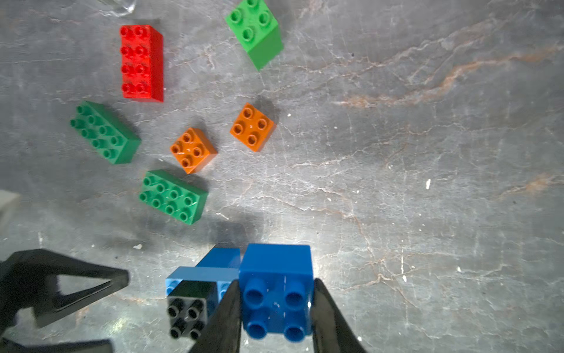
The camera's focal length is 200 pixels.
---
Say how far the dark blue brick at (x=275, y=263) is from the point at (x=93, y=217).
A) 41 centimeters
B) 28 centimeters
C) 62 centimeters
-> B
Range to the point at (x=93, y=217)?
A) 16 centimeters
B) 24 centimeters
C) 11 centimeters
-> B
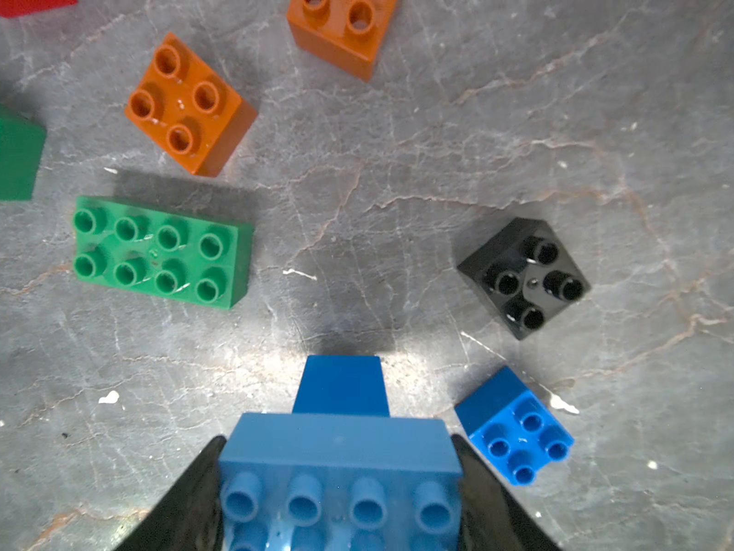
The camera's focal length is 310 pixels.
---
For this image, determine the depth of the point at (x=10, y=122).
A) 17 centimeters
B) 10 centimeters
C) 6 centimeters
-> B
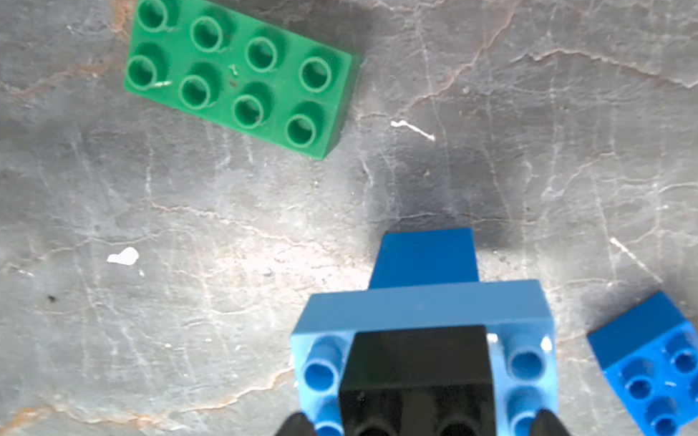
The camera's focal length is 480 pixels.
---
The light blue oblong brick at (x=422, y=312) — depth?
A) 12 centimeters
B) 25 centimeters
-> A
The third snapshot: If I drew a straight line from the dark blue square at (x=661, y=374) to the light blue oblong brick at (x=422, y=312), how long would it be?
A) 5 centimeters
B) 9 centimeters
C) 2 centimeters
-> B
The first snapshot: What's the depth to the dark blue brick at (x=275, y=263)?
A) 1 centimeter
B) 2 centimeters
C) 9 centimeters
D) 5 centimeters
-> C
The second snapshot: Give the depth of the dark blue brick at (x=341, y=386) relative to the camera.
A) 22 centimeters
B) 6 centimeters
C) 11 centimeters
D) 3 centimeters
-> C
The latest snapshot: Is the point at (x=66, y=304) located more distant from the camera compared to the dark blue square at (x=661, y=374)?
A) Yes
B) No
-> A
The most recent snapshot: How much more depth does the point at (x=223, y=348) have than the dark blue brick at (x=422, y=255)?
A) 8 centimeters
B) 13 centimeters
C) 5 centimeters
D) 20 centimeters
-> C
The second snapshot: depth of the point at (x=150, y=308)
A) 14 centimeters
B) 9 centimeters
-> A
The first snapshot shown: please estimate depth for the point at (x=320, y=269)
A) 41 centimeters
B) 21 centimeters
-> B
